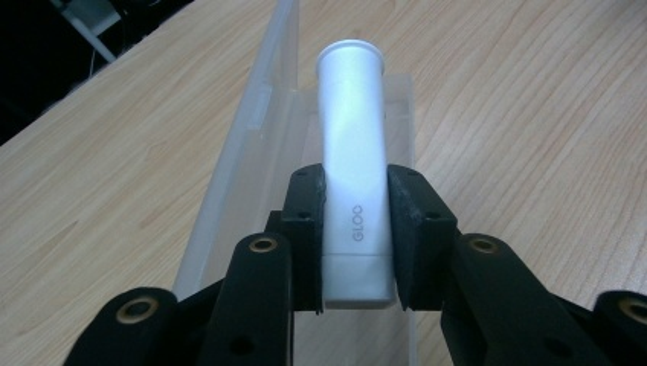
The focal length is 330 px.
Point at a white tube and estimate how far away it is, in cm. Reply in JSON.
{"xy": [351, 160], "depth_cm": 9.9}
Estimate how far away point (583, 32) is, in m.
0.193
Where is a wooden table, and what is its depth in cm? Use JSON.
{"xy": [115, 153], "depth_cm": 27.0}
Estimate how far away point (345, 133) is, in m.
0.103
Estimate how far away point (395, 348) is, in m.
0.134
